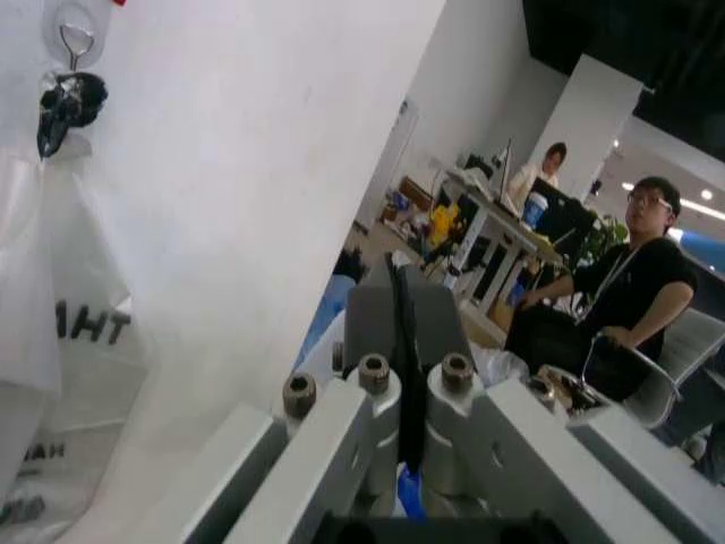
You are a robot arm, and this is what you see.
Between the surface at [559, 313] and the surface at [118, 154], the one more in the foreground is the surface at [118, 154].
From the surface at [629, 162] to the surface at [118, 154] it is 5989 mm.
The surface at [95, 326] lies at roughly 374 mm from the camera.
Looking at the surface at [286, 343] and the surface at [629, 162], what sits nearer the lens is the surface at [286, 343].
Relative to the camera, the surface at [215, 42] sits at a depth of 360 mm.
